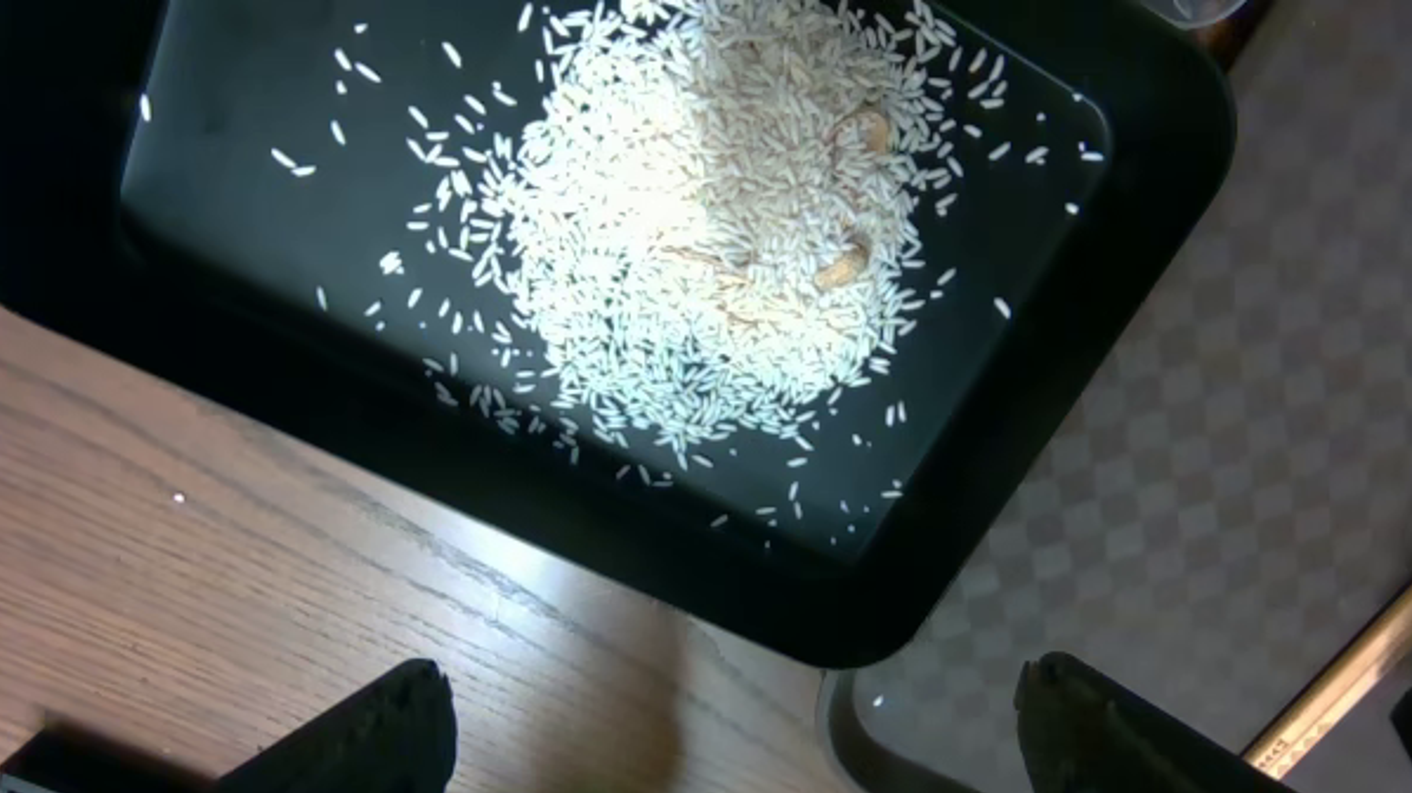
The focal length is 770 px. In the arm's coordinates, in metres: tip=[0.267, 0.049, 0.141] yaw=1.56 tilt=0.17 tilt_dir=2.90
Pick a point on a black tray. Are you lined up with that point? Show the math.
Black tray: at (175, 284)
Spot straight below the gripper: (709, 396)
Offset right in the picture ≈ -0.157 m
Offset up in the picture ≈ 0.033 m
Picture right, in the arm's axes = (cos(yaw), sin(yaw)) = (cos(1.56), sin(1.56)) = (0.011, 1.000)
Picture up, in the arm's axes = (-sin(yaw), cos(yaw)) = (-1.000, 0.011)
Move = offset right · picture right + offset up · picture up = -0.157 · (0.011, 1.000) + 0.033 · (-1.000, 0.011) = (-0.035, -0.157) m
Goal = tip + move = (0.267, 0.049) + (-0.035, -0.157) = (0.232, -0.108) m
Length of the move = √((-0.035)² + (-0.157)²) = 0.161 m
Lined up (within 0.02 m)? 0.161 ≥ 0.02, so no
